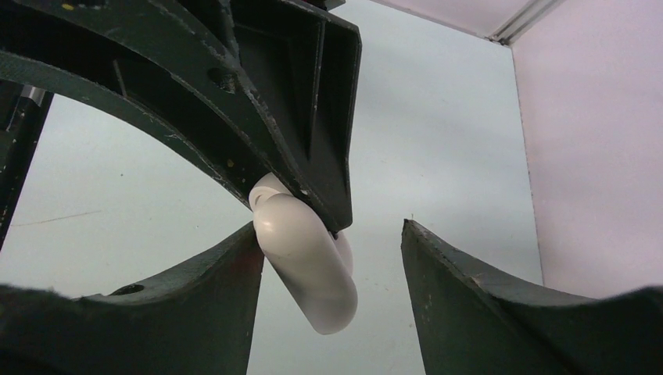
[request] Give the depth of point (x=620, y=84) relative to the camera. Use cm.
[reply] approximately 47.9 centimeters
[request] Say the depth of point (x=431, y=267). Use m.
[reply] approximately 0.103 meters
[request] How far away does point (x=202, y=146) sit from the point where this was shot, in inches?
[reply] approximately 4.9 inches
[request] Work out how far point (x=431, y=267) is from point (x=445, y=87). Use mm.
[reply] approximately 544 millimeters
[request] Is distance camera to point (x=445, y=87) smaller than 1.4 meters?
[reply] yes
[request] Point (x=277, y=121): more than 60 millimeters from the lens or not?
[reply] yes
